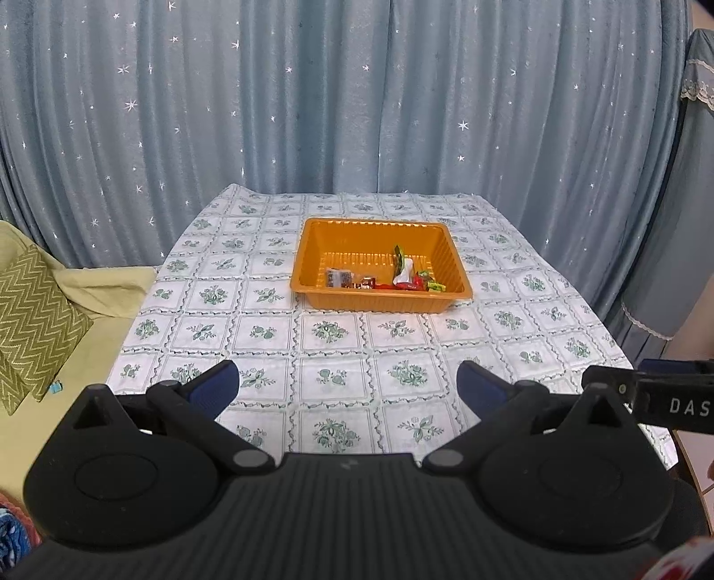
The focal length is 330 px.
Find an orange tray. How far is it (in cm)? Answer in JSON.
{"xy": [360, 246], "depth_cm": 64.9}
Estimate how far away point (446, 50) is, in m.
0.746
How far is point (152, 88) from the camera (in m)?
0.699
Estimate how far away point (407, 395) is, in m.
0.406
